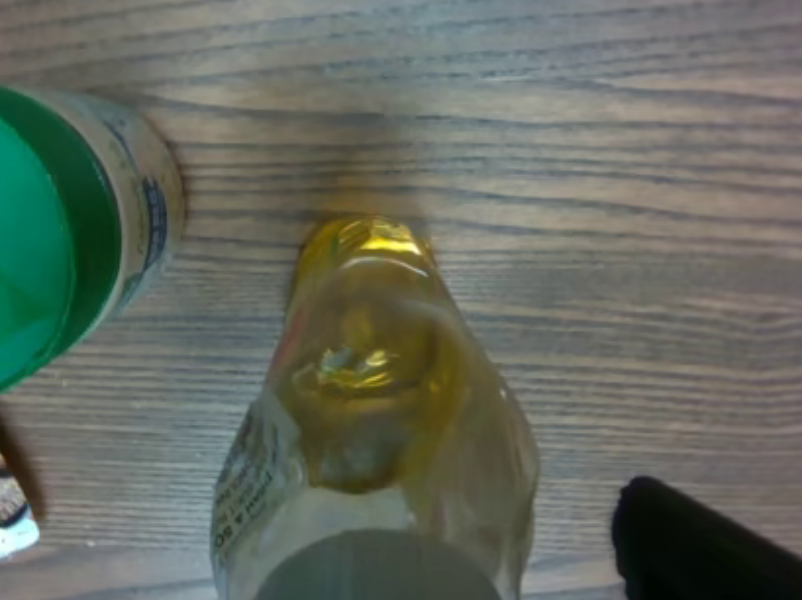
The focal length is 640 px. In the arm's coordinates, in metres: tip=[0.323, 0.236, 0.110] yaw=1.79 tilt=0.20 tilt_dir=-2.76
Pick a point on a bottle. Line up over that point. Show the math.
Bottle: pixel (375, 491)
Where the gripper would land: (329, 299)
Gap right in the image: about 0.007 m
Gap up in the image: about 0.015 m (as if seen from straight overhead; perspective puts the point's pixel below the landing spot)
Image right, in the arm's axes = (cos(yaw), sin(yaw)) = (cos(1.79), sin(1.79)) = (-0.217, 0.976)
Image up, in the arm's axes = (-sin(yaw), cos(yaw)) = (-0.976, -0.217)
Move = gap right * image right + gap up * image up = 0.007 * (-0.217, 0.976) + 0.015 * (-0.976, -0.217) = (-0.016, 0.004) m
Target = tip + move = (0.323, 0.236) + (-0.016, 0.004) = (0.307, 0.240) m
Length of the move = sqrt((-0.016)^2 + 0.004^2) = 0.016 m
Lined up before moving (within 0.02 m)? 0.016 < 0.02, so yes
